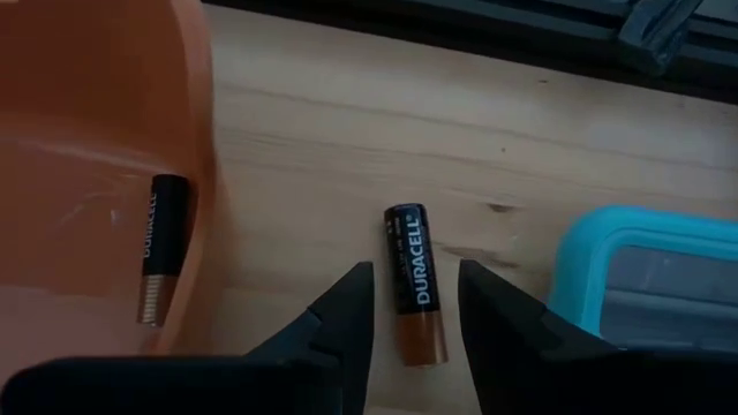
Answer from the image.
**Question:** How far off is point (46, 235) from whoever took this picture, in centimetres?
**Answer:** 11.1 cm

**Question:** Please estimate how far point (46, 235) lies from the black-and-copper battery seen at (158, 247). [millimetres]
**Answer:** 36 mm

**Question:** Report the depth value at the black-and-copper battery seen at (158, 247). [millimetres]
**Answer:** 107 mm

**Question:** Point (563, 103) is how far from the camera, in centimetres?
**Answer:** 14.8 cm

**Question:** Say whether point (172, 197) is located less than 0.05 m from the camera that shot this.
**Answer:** no

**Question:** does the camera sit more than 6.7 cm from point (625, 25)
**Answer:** yes

